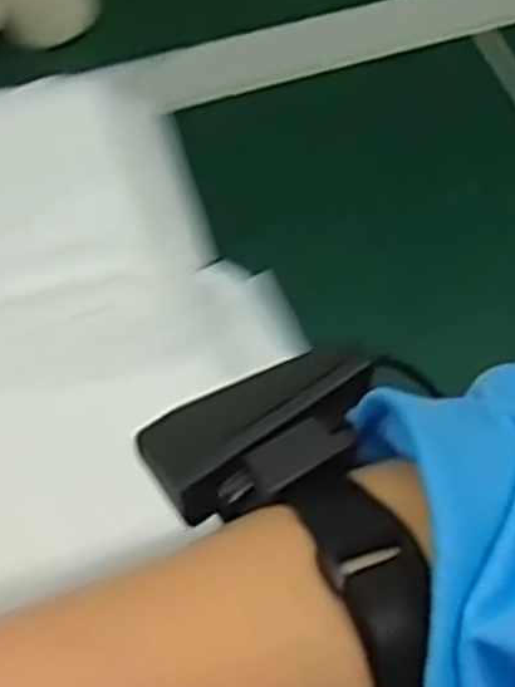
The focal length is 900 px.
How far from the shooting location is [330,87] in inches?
21.67

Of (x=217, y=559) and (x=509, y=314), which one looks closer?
(x=217, y=559)

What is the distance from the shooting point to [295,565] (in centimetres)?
21.5

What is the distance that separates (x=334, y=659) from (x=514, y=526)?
5.2 centimetres

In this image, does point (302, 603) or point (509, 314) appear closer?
point (302, 603)

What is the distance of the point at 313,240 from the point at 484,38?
0.517 feet

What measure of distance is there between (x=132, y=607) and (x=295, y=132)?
416mm

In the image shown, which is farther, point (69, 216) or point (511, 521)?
point (69, 216)

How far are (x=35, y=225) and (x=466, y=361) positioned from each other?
0.832 feet

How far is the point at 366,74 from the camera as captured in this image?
1.775ft

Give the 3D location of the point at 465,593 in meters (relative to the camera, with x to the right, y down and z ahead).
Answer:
(0.047, 0.057, 0.205)

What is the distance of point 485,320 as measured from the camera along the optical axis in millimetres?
517

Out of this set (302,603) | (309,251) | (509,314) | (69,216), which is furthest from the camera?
(309,251)

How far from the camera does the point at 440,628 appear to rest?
0.202 metres

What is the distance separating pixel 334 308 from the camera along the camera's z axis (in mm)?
565

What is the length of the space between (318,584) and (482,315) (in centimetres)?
33.4

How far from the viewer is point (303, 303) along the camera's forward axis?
0.570m

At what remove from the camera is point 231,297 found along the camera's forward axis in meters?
0.431

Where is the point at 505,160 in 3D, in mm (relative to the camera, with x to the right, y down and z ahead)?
(137, -101, 504)

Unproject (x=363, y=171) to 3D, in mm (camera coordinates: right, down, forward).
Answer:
(64, -104, 549)

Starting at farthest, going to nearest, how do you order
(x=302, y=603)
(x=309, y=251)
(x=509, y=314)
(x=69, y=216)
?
(x=309, y=251) → (x=509, y=314) → (x=69, y=216) → (x=302, y=603)

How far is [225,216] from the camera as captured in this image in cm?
58.3

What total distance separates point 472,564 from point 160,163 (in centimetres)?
31.8
